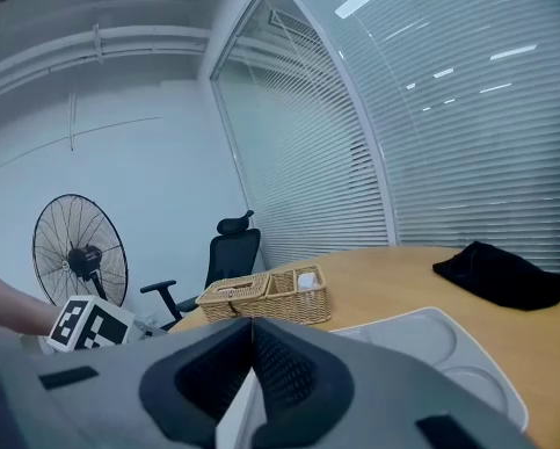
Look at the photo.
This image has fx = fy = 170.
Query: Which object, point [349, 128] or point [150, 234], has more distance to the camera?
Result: point [150, 234]
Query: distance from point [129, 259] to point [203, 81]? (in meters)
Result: 1.728
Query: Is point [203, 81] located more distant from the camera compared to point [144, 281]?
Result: yes
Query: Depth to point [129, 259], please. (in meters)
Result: 1.016
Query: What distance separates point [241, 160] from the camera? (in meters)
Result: 1.327
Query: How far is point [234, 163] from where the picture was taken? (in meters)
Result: 1.369
